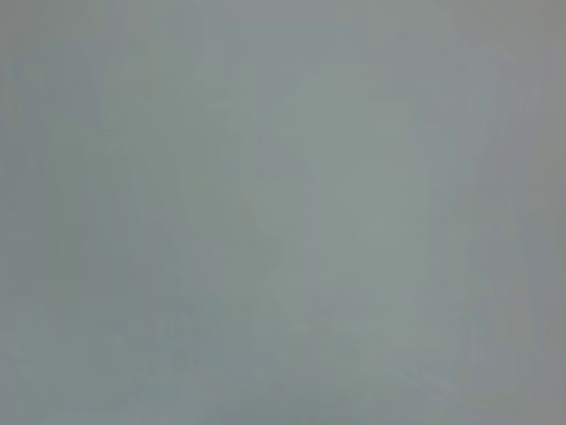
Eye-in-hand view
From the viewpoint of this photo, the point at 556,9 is 23 centimeters away.
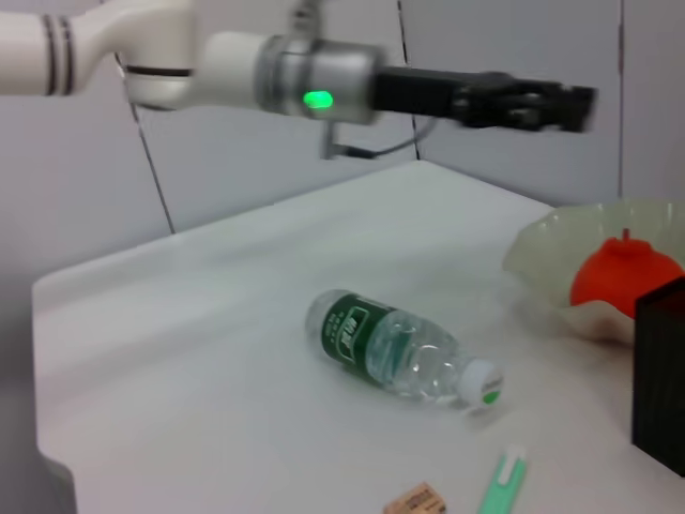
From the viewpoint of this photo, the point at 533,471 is 42 centimeters away.
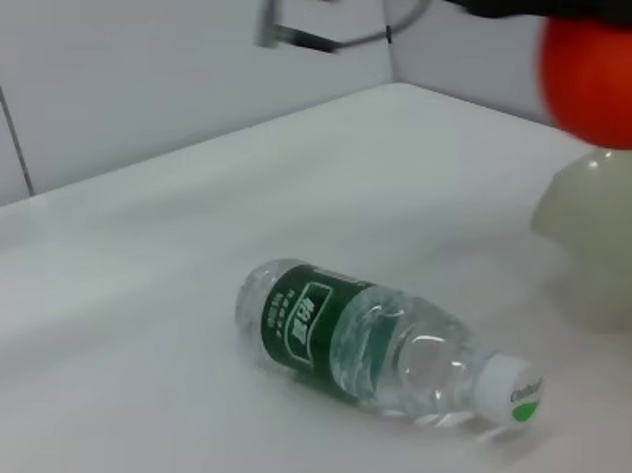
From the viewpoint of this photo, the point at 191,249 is 75 centimeters away.
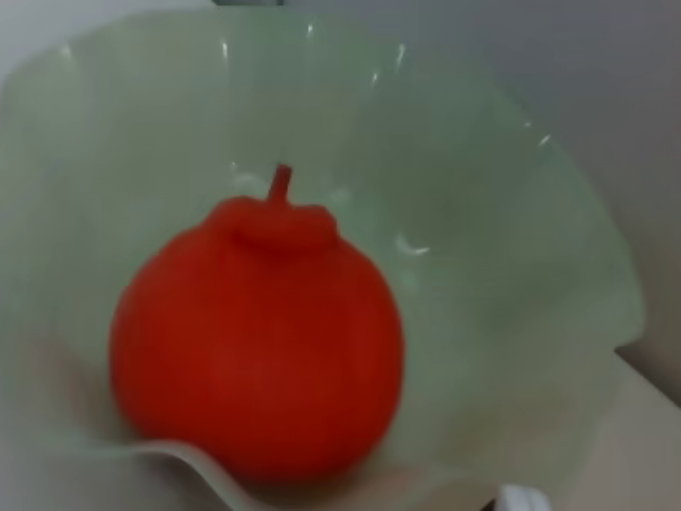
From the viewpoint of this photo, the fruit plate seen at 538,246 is 40 centimeters away.
